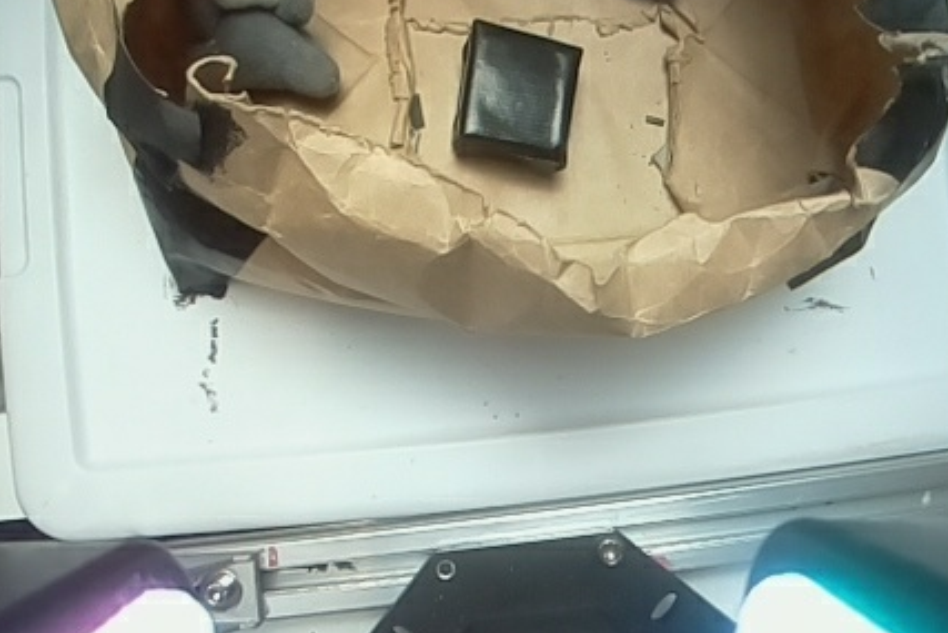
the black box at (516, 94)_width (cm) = 4
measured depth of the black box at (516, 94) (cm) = 27
